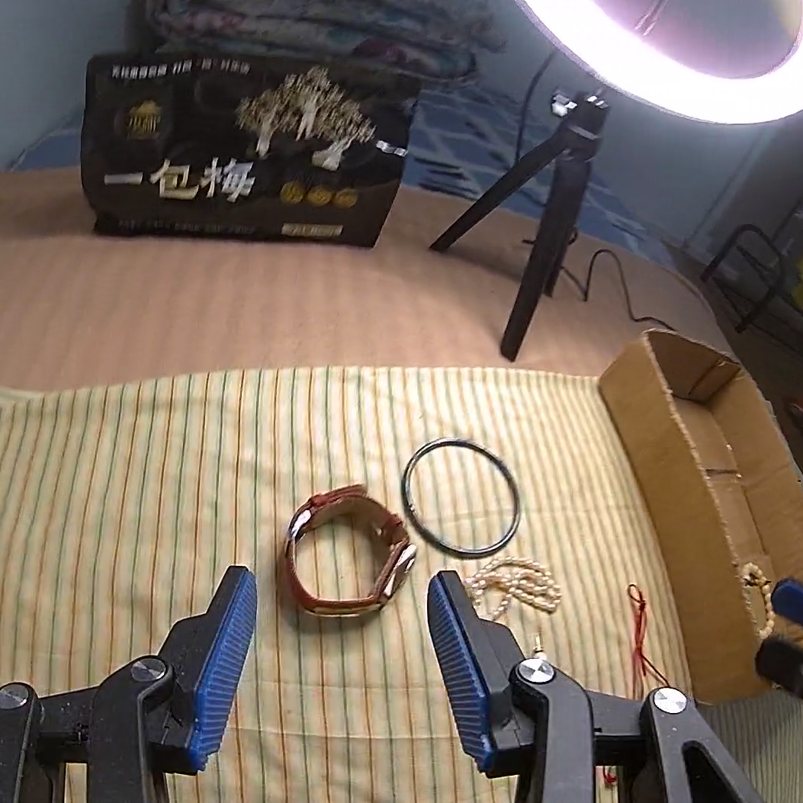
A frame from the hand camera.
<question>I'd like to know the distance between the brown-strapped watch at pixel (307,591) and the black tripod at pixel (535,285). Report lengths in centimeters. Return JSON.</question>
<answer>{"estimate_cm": 25.5}</answer>
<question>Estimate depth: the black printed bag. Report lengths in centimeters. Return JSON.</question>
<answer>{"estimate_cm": 27.5}</answer>
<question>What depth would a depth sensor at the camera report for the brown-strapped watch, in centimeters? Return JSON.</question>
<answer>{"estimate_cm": 20.4}</answer>
